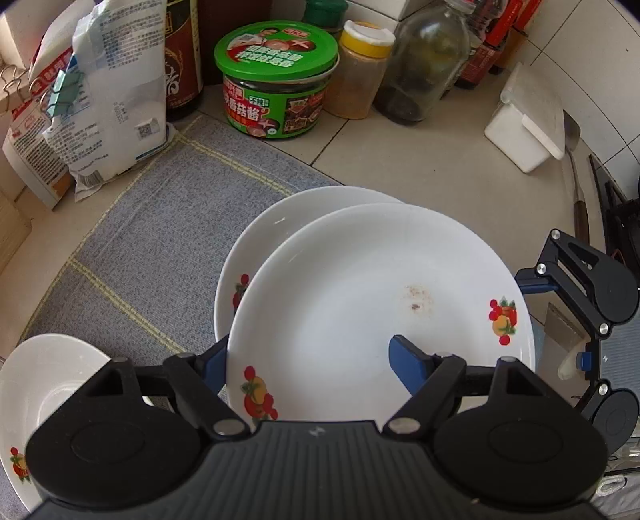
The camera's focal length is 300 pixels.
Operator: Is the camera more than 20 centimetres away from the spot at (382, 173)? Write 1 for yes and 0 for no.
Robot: 1
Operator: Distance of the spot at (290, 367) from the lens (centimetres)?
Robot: The depth is 14.3 centimetres.
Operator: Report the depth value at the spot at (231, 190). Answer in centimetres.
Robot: Looks like 22.6 centimetres.
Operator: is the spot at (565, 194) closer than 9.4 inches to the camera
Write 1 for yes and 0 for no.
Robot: 0
